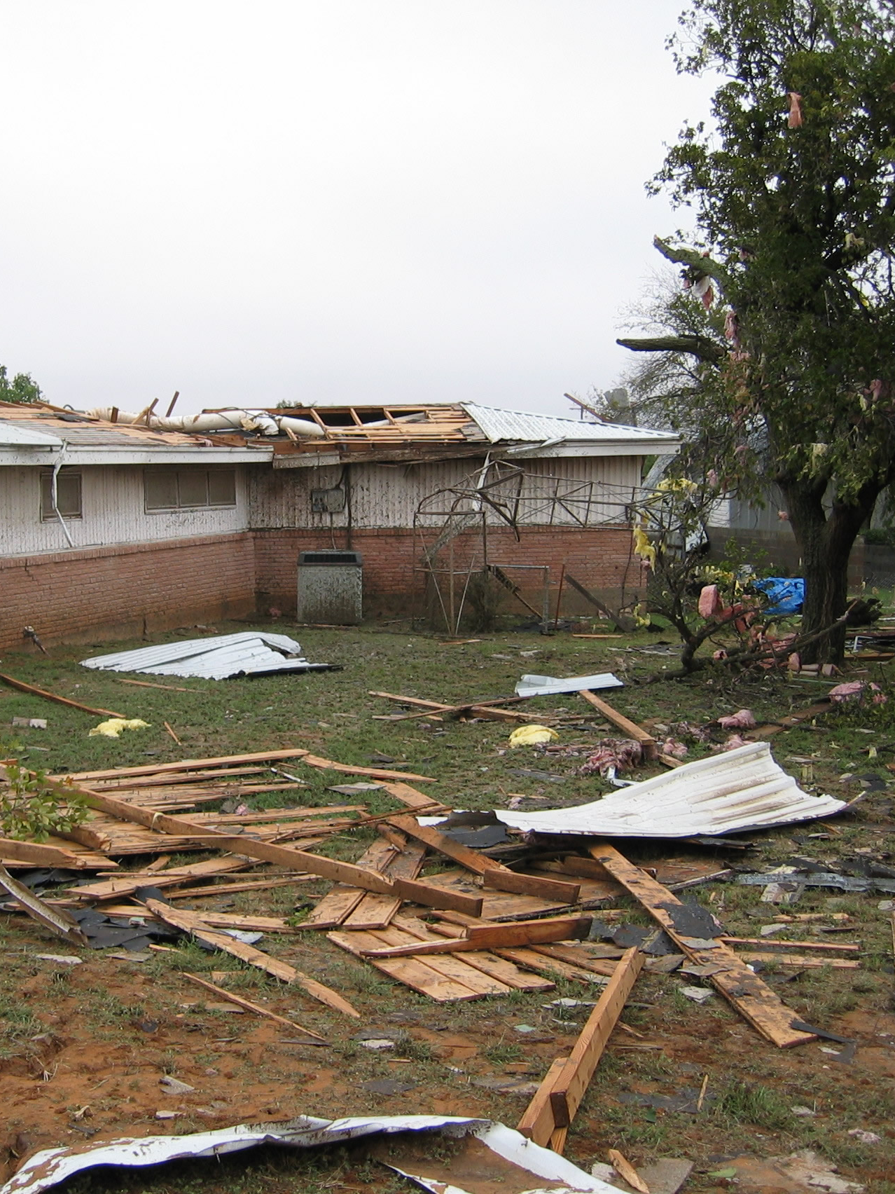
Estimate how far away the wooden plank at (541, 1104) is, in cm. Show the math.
Endpoints: (556, 1058), (540, 1146)
Actual size ≈ 32.6 cm
Size in pixels = sqrt((556 - 540)^2 + (1146 - 1058)^2) = 89 px
Focal length ≈ 1250 px
Distance = focal length * actual size / size in pixels = 1250 * 32.6 / 89 = 457.9 cm
